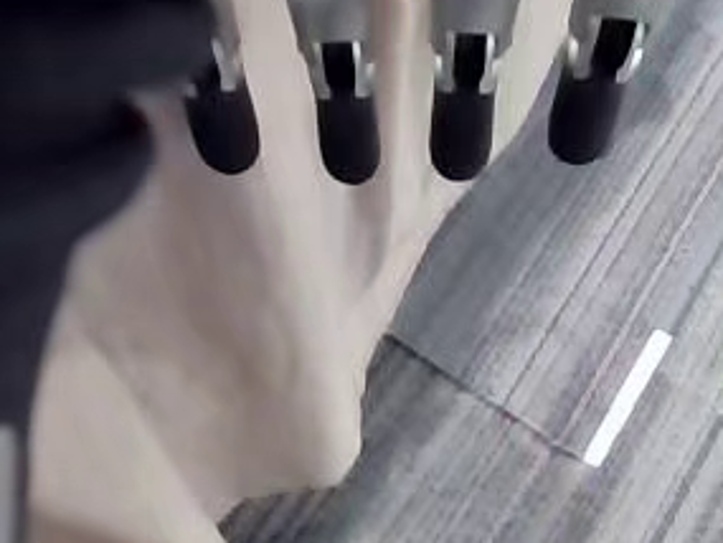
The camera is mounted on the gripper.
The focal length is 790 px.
**Hey, which is nearer the camera, point (455,338) or point (232,112)?**
point (232,112)

**Which lies at a shorter distance from the camera: point (526,214) or point (13,496)?**
point (13,496)

**Quick check: how far is point (13,496) from point (455,338) (centimeters)? No need to be exact. Say it as you would aloud.**
fifty-one centimetres

**What's the depth of point (485,470) in this frame (centimeters)? No need to be exact. Say it as you would aloud.**
fifty-five centimetres

**Estimate the camera's range to point (313,503). Give it in centimeters. No need to be exact. Say it as you would aloud.**
fifty-five centimetres

**Estimate how far from the lens point (663,252) is. Give it in centimeters. No need to be exact. Say it as you would aloud.**
sixty centimetres

